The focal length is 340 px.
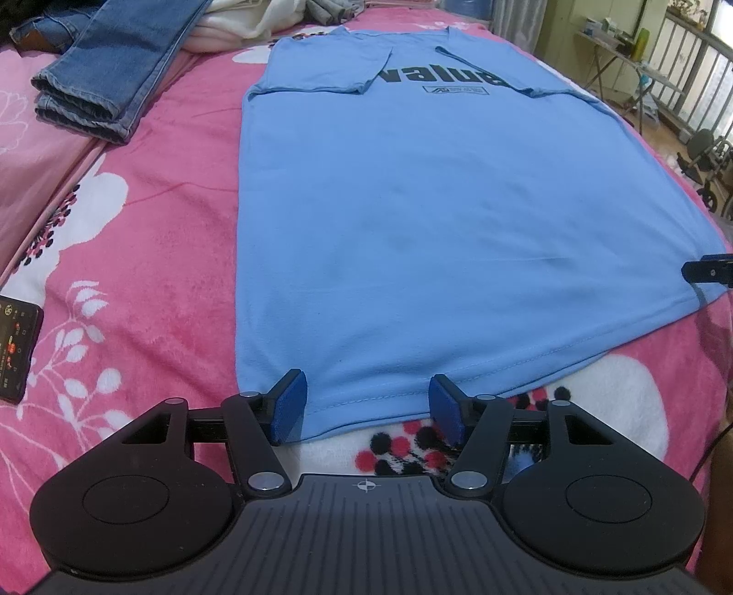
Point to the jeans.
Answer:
(101, 78)

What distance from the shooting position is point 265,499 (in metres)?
0.06

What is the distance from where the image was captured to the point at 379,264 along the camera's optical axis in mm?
181

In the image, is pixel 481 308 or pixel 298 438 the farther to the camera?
pixel 481 308

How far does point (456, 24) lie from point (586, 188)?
543 mm

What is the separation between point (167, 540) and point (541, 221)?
0.811 ft

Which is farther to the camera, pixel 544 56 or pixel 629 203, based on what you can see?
pixel 544 56

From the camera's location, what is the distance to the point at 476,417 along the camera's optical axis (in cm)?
9.4

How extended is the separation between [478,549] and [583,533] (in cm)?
2.0

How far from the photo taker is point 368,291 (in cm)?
17.2

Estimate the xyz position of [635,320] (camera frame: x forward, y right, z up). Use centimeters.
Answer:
(16.8, 17.2, -1.2)

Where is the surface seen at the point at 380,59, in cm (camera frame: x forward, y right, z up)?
(35.5, 1.8, 30.8)

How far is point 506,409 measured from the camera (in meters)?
0.09

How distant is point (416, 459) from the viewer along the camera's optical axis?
0.14 meters

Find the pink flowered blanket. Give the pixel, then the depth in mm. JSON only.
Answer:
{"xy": [147, 256], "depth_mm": 179}

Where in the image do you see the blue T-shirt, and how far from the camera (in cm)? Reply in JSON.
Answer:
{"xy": [412, 206], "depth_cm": 20.6}

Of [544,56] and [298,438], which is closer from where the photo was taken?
[298,438]

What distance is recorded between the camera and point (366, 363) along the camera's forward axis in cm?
15.3

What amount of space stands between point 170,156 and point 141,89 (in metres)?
0.15

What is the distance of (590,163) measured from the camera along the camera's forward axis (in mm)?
258
